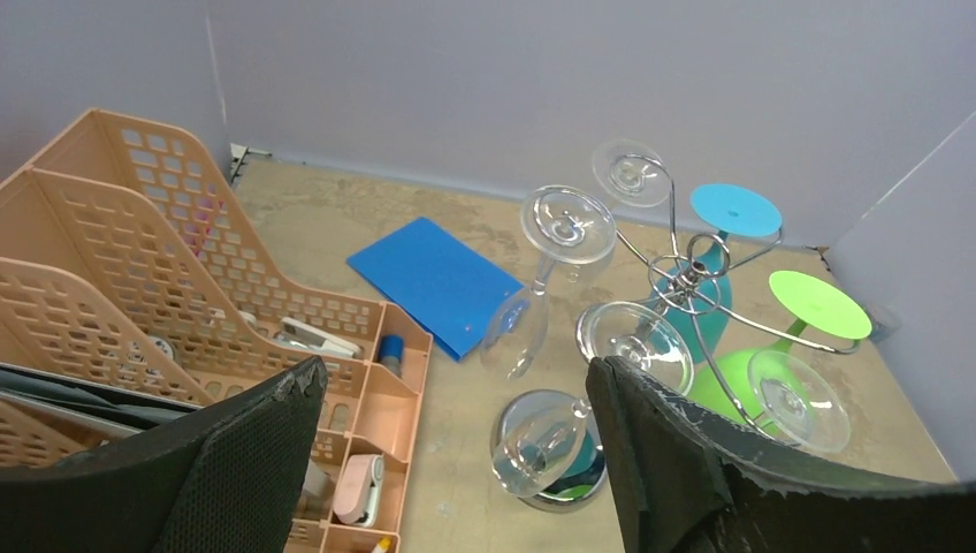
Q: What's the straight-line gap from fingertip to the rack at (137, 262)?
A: 402 millimeters
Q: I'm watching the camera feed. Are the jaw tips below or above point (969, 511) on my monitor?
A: above
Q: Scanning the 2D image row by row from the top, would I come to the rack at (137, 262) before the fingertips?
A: yes
